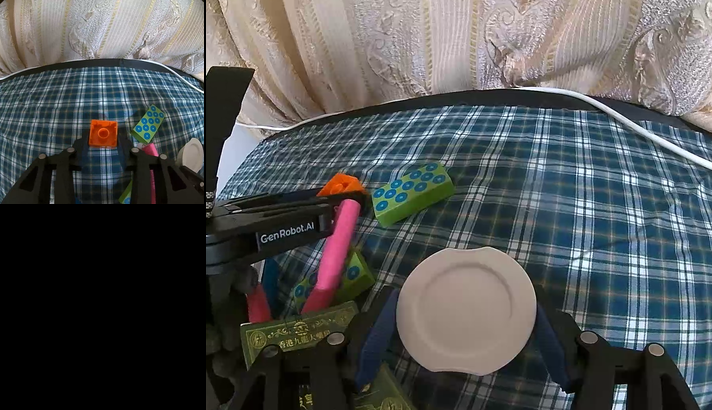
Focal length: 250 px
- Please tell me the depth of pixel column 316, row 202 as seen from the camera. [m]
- Estimated at 0.126 meters.
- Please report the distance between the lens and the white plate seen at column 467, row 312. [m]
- The camera is 0.100 meters from the white plate seen at column 467, row 312.
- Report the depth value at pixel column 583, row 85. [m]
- 0.232 meters or so.
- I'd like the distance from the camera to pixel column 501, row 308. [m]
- It's roughly 0.099 meters from the lens.
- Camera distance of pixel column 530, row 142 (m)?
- The depth is 0.206 meters.
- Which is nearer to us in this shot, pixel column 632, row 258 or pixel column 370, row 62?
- Pixel column 632, row 258, by the look of it.
